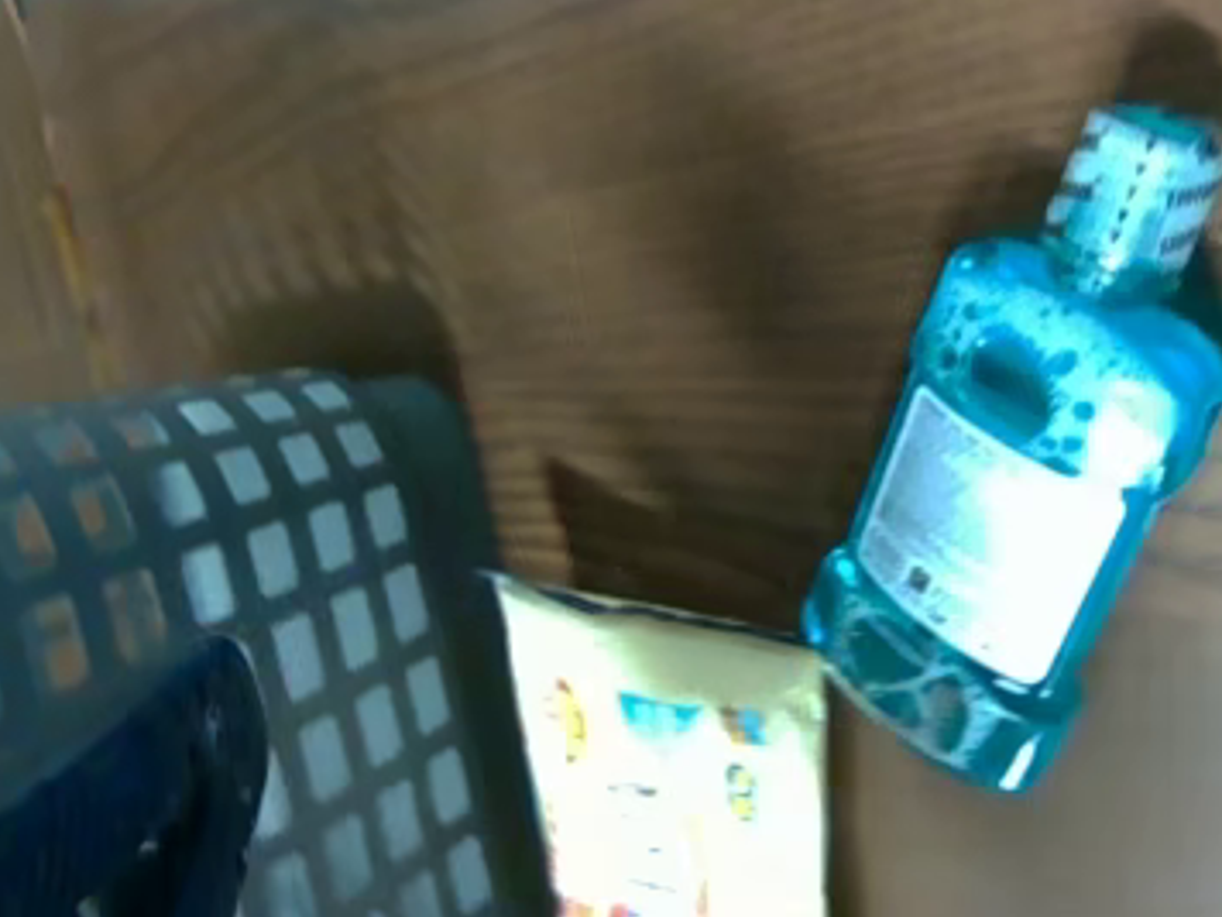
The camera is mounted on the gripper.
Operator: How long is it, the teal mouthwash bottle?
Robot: 165 millimetres
